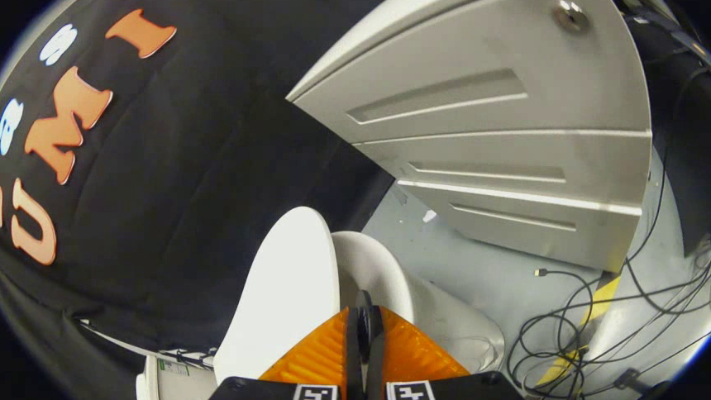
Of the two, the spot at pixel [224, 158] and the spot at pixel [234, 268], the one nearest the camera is the spot at pixel [224, 158].
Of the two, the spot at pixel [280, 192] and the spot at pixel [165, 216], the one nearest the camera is the spot at pixel [165, 216].
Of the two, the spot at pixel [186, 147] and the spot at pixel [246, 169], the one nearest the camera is the spot at pixel [186, 147].
